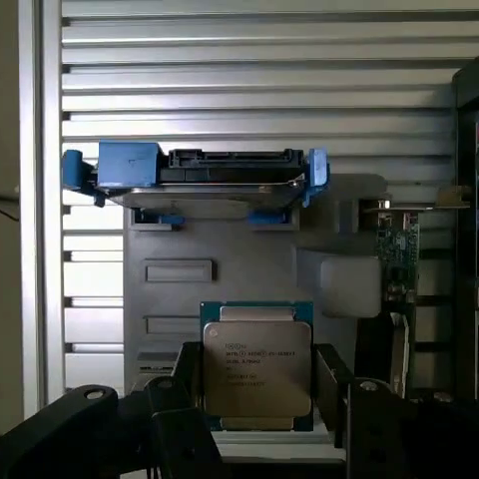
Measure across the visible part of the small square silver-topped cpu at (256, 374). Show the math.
Real size: about 3.5 cm
Opposite edges: (256, 321), (256, 416)
Size in pixels = 416 - 321 = 95 px
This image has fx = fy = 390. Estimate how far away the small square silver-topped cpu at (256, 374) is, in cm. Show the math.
Depth = focal length * real size / size in pixels = 390 * 3.5 / 95 = 14.4 cm
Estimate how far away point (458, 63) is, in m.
0.32
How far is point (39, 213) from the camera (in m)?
0.34
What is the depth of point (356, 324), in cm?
31.6
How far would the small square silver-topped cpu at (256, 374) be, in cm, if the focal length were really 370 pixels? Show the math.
Depth = focal length * real size / size in pixels = 370 * 3.5 / 95 = 13.6 cm
